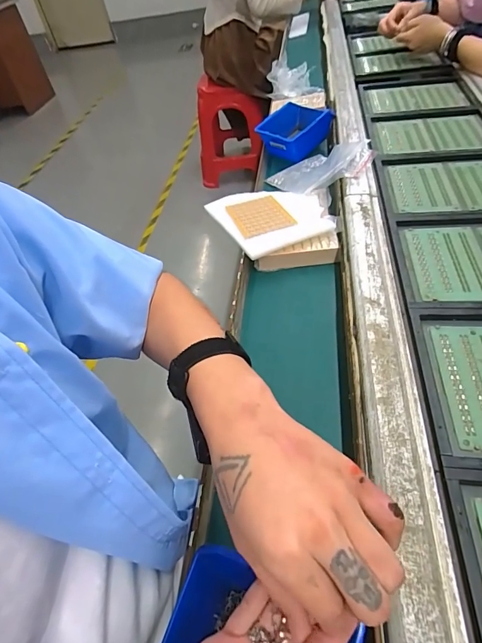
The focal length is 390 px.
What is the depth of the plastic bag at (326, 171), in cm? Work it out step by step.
Endpoints: (272, 186), (372, 151)
Real span ~ 19.4 cm
Span in the image = sqrt((372 - 272)**2 + (186 - 151)**2) = 106 px
Distance from the camera = focal length * real span / span in the image = 390 * 19.4 / 106 = 71.4 cm
